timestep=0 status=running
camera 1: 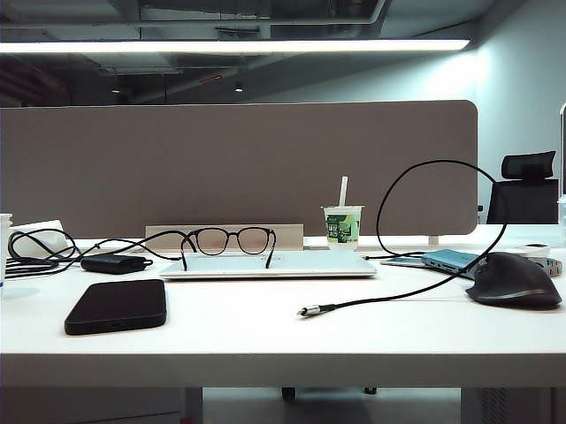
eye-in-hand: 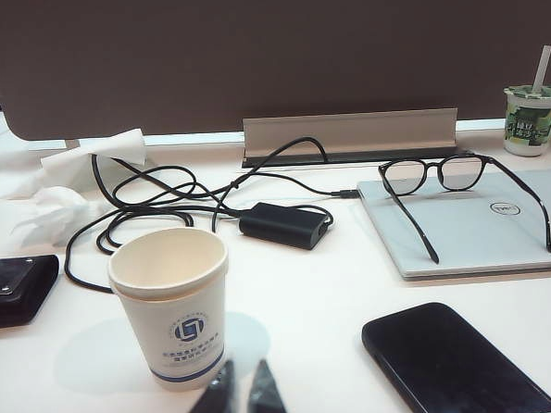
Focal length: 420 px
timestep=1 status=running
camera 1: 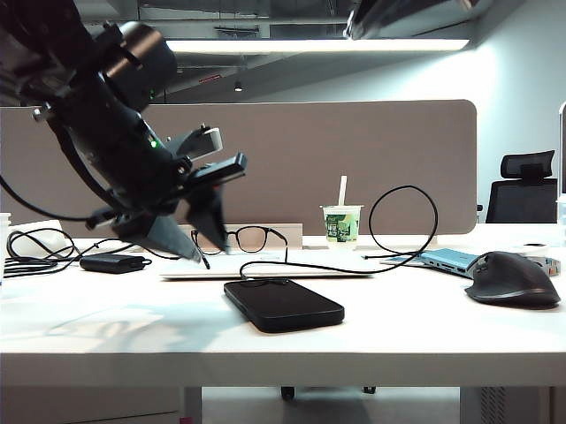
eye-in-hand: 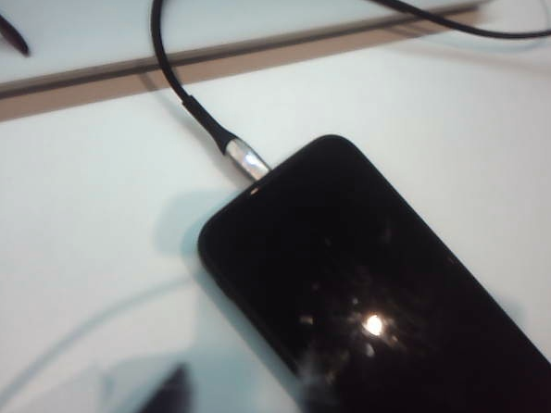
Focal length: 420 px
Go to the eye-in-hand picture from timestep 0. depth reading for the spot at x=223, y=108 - 29.6 in
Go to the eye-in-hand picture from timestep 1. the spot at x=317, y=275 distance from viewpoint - 6.1 in
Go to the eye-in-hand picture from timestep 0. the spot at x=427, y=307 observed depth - 13.2 in
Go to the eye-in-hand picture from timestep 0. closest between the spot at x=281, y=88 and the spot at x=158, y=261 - the spot at x=158, y=261
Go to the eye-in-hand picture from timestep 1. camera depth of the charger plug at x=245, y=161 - 6.5 in
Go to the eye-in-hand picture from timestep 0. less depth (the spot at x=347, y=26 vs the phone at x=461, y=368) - the phone at x=461, y=368
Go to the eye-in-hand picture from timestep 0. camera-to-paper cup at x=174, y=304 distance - 9.8 in
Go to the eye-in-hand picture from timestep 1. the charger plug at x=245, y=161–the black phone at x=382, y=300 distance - 3.0 in
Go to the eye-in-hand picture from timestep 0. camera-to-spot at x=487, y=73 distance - 28.4 in
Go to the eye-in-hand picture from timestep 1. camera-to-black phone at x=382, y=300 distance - 6.3 in
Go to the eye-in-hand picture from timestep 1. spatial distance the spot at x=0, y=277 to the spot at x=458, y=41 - 9.2 in
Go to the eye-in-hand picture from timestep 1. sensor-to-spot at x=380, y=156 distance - 7.5 in
